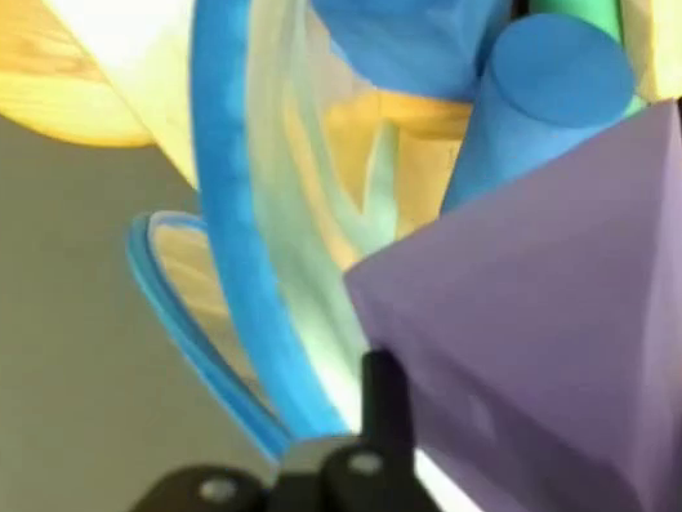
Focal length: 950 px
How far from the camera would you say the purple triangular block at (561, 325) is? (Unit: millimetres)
That's 147 mm.
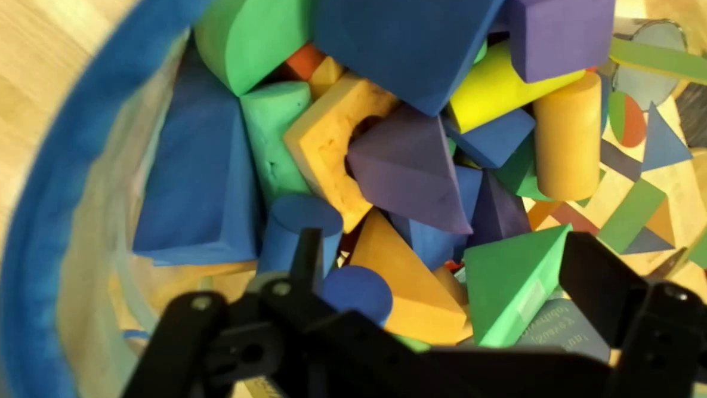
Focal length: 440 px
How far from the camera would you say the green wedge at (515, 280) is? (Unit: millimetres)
That's 278 mm.
